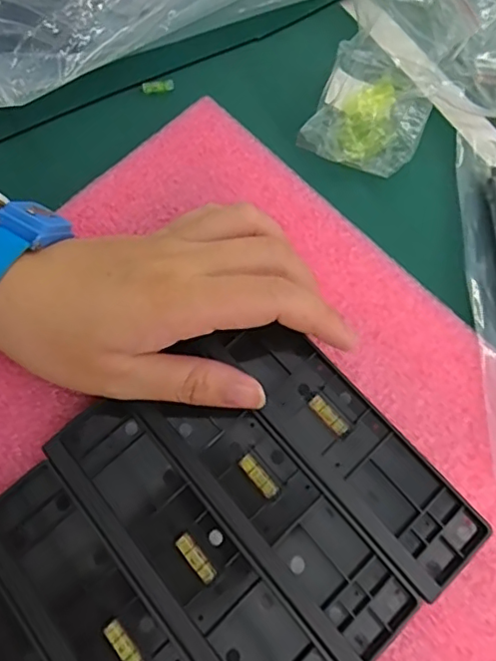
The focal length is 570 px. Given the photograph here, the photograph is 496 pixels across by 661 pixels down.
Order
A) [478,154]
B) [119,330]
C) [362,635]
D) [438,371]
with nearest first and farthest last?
[119,330]
[362,635]
[438,371]
[478,154]

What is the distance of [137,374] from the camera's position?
0.244 m

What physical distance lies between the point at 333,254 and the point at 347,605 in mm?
160

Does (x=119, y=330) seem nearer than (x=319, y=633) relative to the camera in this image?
Yes

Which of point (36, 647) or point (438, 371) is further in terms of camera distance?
point (438, 371)

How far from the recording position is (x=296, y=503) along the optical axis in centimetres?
27.4

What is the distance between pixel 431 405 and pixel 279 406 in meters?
0.074

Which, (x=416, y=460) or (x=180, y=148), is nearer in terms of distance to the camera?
(x=416, y=460)

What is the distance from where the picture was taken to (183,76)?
361 mm

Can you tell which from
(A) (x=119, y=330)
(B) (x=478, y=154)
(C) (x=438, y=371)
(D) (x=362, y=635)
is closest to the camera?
(A) (x=119, y=330)

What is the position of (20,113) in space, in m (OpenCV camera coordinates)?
(-0.140, -0.134, 0.324)

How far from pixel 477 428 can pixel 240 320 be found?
0.131 m

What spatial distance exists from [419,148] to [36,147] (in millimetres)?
243

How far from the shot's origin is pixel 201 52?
36.1cm

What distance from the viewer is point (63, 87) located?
1.078 feet

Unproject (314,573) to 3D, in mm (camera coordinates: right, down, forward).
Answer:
(27, 101, 267)

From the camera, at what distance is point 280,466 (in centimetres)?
27.7

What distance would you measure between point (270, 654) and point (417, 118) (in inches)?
11.13

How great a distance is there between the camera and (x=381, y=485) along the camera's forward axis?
276mm

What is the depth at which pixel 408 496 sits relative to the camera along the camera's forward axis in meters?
0.275

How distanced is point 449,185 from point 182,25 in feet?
0.661

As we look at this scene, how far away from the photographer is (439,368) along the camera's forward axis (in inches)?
11.60

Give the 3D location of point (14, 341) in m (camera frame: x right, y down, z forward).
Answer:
(-0.101, 0.004, 0.242)
